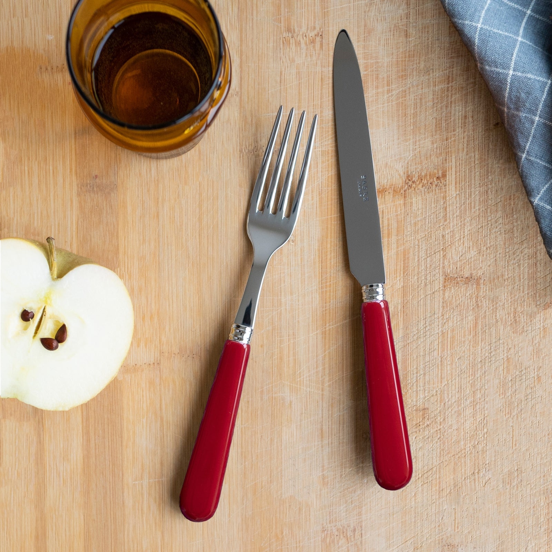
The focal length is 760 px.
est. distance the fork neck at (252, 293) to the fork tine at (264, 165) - 6.6 centimeters
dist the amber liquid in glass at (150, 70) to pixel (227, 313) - 12.7 centimeters
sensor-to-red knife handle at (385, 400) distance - 37.9 centimeters
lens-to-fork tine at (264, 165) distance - 38.8 centimeters
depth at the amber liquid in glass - 36.3 centimeters
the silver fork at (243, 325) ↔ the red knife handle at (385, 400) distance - 8.0 centimeters
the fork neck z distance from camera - 38.6 centimeters
